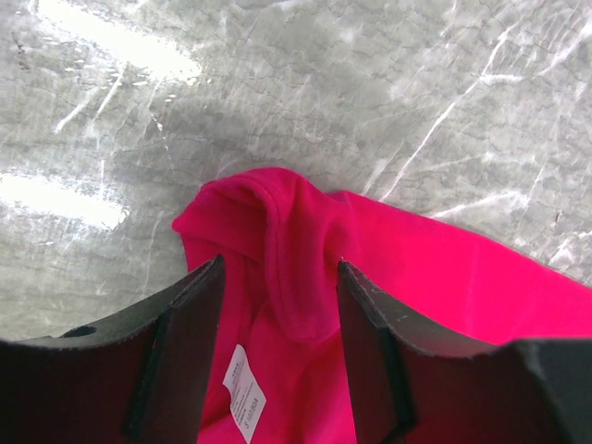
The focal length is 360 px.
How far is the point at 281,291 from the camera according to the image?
172 mm

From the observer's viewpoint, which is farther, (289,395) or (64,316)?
(289,395)

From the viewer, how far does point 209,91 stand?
0.513 ft

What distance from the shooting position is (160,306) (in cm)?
9.4

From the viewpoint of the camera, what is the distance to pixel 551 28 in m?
0.202

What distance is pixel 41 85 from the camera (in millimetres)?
137

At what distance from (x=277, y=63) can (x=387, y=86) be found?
57 mm

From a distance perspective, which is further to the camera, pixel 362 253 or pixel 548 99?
pixel 548 99

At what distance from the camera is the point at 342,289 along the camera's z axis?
0.140 meters

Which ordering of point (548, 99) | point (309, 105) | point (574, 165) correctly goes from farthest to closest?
point (574, 165), point (548, 99), point (309, 105)

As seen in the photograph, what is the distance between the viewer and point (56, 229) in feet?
0.502

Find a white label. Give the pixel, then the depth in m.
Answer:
(242, 393), 0.173 m

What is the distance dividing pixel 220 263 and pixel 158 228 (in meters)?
0.042

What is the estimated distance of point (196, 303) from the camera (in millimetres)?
109

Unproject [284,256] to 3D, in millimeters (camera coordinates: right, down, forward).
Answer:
(-5, 15, 169)

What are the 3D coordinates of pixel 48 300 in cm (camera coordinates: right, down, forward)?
(-11.0, 3.4, 16.0)

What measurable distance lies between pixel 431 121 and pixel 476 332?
0.144 metres

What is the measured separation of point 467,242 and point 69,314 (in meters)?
0.218
